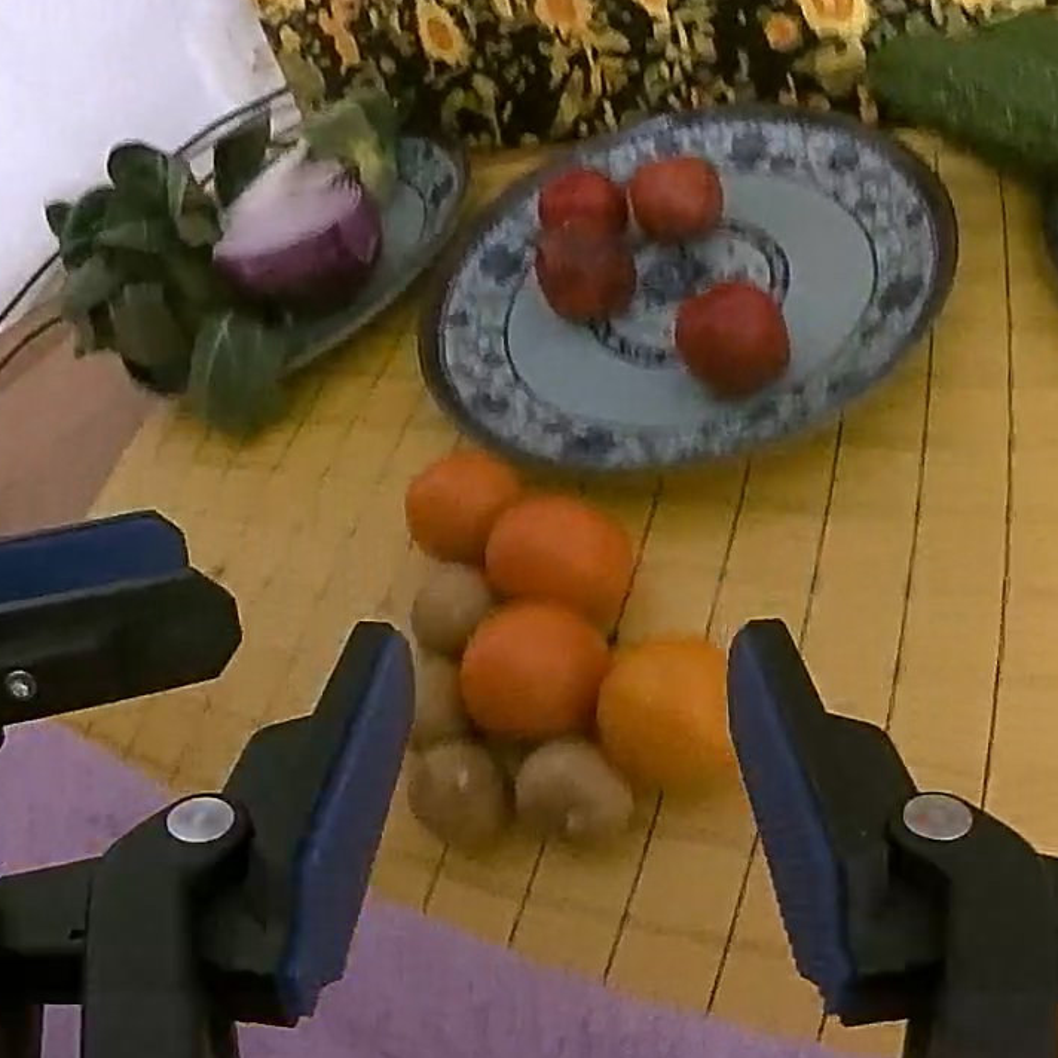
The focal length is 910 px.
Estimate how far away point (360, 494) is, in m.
0.290
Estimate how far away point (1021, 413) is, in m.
0.227
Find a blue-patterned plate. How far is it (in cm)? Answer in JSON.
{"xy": [832, 213], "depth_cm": 29.8}
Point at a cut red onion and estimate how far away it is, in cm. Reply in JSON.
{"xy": [303, 232], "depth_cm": 31.1}
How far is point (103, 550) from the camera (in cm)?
16.7
